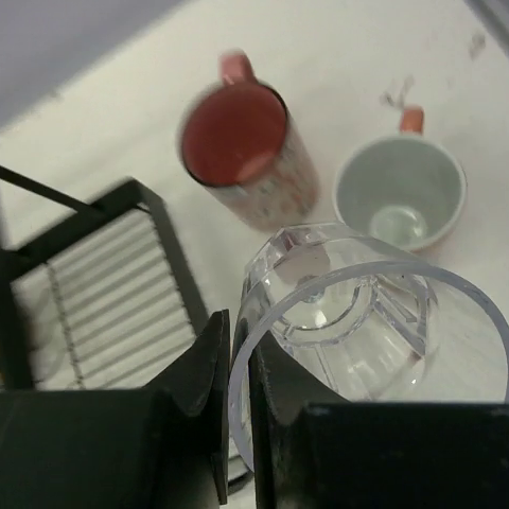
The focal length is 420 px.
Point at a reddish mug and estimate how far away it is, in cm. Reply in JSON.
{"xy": [242, 148], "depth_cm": 33.3}
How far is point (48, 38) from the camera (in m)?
0.513
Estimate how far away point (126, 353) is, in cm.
41.8
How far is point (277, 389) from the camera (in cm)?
8.1
